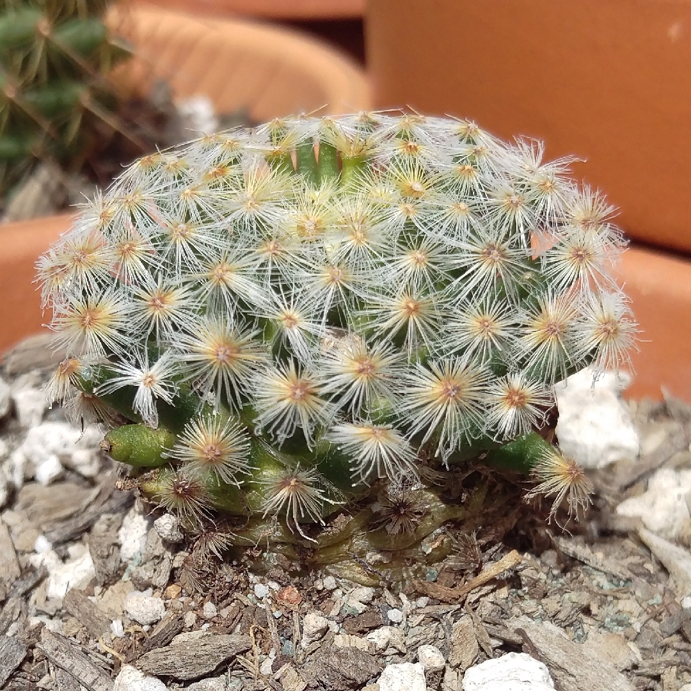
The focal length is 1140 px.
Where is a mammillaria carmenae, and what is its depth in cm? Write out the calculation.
Position in the image: (333, 312)
Opposite edges: (59, 341), (615, 283)
Apparent span = √((615 − 59)² + (341 − 283)²) = 559 px
True span ≈ 4.7 cm
Depth = focal length × true span ÷ apparent span = 1140 × 4.7 ÷ 559 = 9.6 cm
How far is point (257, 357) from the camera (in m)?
0.092
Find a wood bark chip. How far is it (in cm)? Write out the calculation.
Position in the image: (192, 656)
Opposite edges: (139, 668), (251, 643)
Apparent span = √((251 − 139)² + (668 − 643)²) = 115 px
True span ≈ 1.0 cm
Depth = focal length × true span ÷ apparent span = 1140 × 1.0 ÷ 115 = 9.9 cm
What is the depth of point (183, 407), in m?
0.095
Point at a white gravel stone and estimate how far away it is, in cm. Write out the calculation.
Position in the image: (595, 420)
Opposite edges: (581, 371), (609, 464)
Apparent span = √((609 − 581)² + (464 − 371)²) = 97 px
True span ≈ 1.0 cm
Depth = focal length × true span ÷ apparent span = 1140 × 1.0 ÷ 97 = 11.8 cm
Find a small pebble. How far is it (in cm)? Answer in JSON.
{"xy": [144, 608], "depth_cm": 10.5}
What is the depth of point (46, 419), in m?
0.125
